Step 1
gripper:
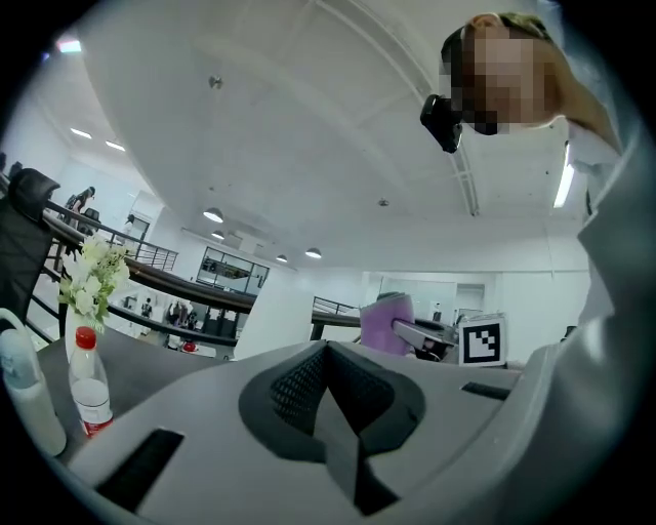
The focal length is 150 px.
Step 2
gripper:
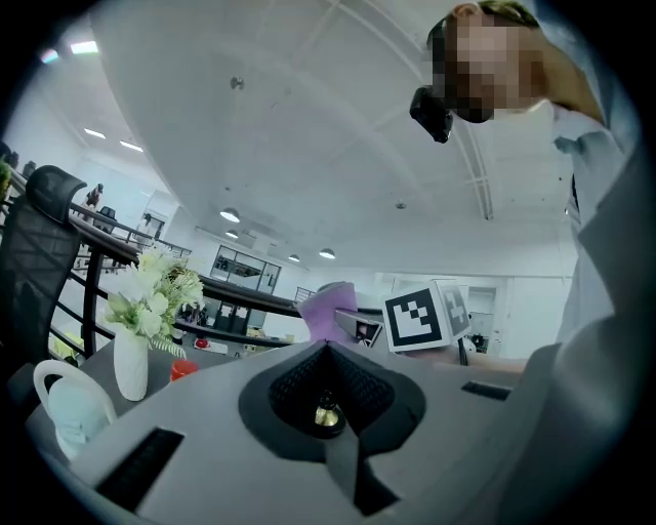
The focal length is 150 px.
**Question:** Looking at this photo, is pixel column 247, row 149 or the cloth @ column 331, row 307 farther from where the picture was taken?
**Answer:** pixel column 247, row 149

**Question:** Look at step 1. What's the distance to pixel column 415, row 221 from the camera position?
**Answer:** about 362 cm

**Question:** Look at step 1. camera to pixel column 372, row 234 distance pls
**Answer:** about 458 cm

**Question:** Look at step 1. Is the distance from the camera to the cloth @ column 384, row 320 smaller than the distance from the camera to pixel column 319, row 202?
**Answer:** yes

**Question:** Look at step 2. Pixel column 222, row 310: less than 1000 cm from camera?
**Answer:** yes

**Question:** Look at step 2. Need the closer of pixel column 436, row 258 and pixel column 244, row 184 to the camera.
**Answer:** pixel column 436, row 258

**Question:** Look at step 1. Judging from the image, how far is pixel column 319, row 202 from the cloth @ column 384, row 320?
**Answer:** about 415 cm

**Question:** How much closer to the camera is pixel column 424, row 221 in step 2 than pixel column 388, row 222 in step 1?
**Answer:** 58 cm

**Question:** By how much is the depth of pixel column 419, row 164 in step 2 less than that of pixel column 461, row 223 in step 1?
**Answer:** 53 cm

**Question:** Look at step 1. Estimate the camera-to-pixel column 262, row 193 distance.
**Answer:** about 393 cm

